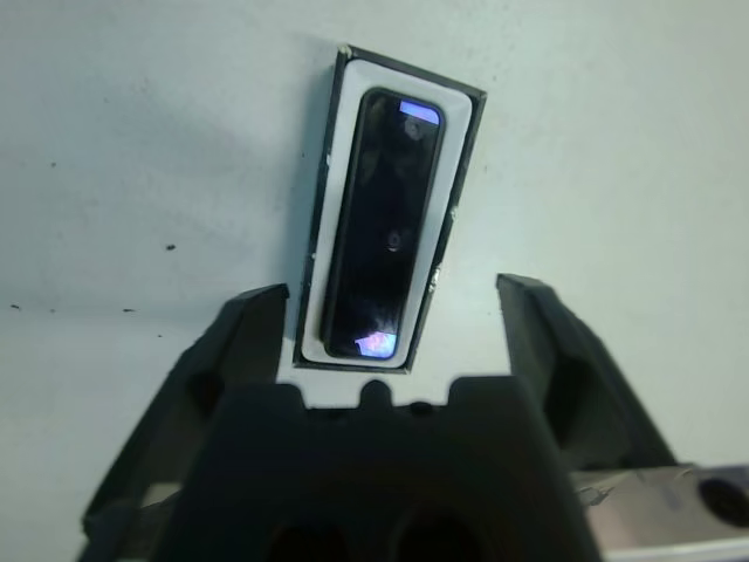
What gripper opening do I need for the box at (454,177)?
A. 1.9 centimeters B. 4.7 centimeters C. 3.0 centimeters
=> B
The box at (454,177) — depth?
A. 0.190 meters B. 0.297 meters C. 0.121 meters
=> C
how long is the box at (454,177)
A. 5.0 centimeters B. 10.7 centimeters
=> B
